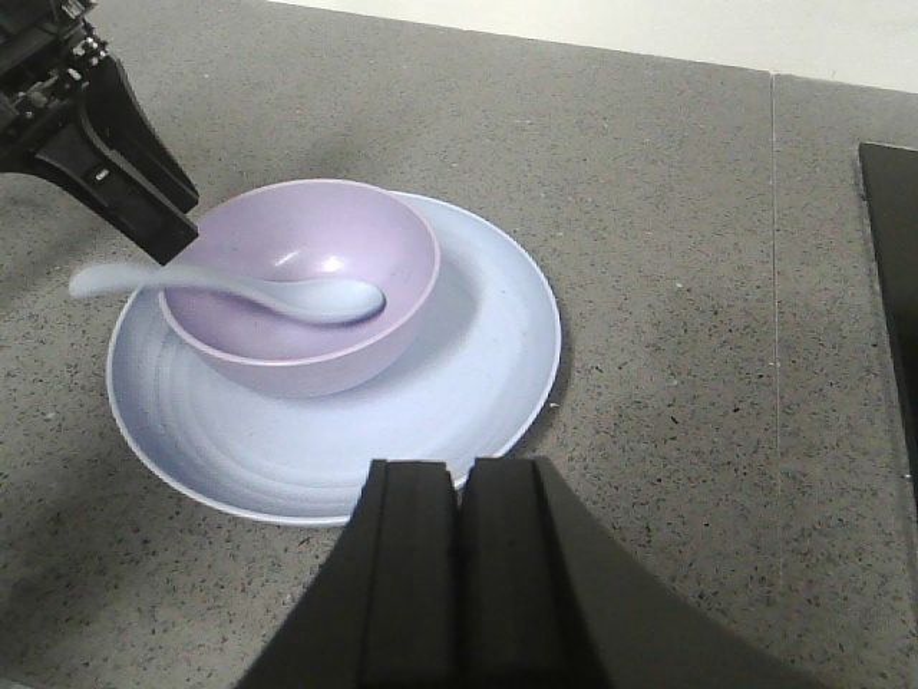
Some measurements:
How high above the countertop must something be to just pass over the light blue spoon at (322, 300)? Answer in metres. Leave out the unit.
0.077

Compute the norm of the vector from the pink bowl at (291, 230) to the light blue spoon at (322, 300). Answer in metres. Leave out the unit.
0.043

